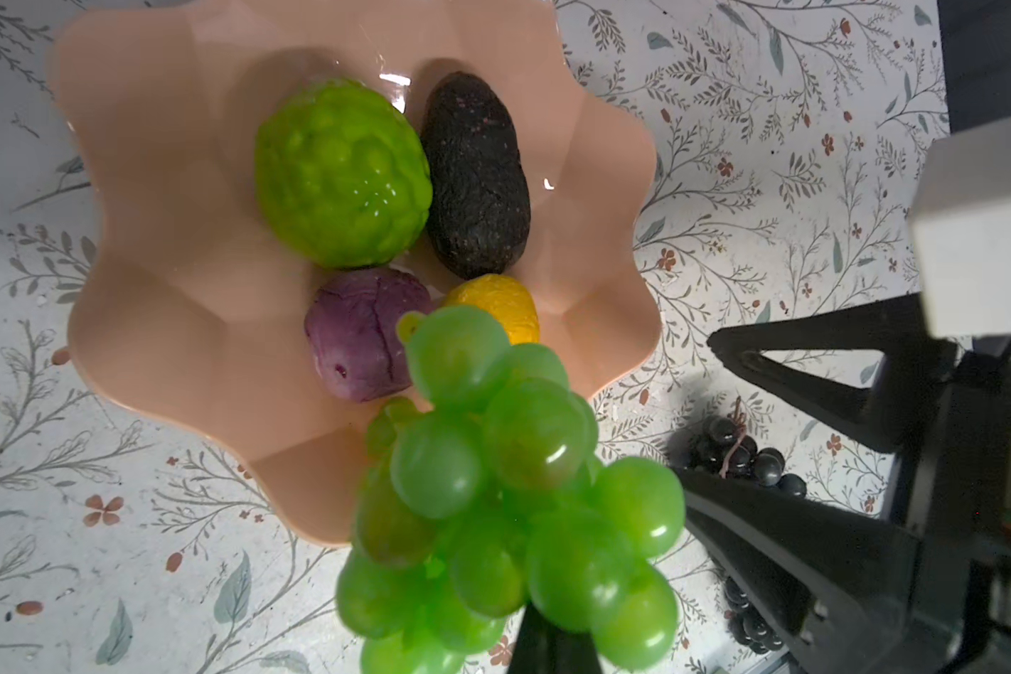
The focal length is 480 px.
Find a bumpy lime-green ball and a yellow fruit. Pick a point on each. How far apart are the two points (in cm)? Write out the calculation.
Bumpy lime-green ball: pixel (343, 174), depth ≈ 18.0 cm
Yellow fruit: pixel (495, 292), depth ≈ 22.7 cm
Difference across the image ≈ 6.3 cm
Depth difference = 22.7 - 18.0 = 4.7 cm
Total distance = sqrt(difference across the image^2 + depth difference^2) = sqrt(6.3^2 + 4.7^2) = 7.9 cm
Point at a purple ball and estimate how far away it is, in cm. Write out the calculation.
Location: (357, 310)
Edge pixels: (343, 397), (383, 267)
Apparent size = sqrt((383 - 343)^2 + (397 - 267)^2) = 136 px
True size ≈ 5.5 cm
Distance = focal length * true size / apparent size = 480 * 5.5 / 136 = 19.4 cm
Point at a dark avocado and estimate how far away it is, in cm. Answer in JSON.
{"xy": [480, 198], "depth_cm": 22.3}
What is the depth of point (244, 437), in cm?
19.3
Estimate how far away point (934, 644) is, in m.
0.102
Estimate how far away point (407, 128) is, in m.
0.197
